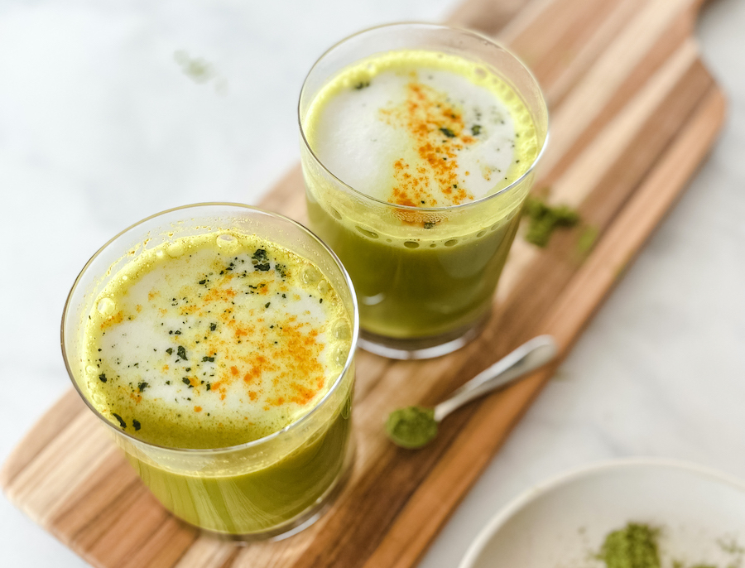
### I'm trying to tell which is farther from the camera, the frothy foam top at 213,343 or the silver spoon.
The silver spoon sits farther back.

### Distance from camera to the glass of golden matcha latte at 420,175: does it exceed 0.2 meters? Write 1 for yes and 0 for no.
1

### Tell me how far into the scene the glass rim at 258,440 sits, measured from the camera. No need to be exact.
Depth: 0.30 meters.

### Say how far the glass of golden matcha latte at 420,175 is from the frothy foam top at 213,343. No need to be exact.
0.09 meters or so.

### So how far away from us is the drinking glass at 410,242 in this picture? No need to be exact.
0.36 meters, roughly.

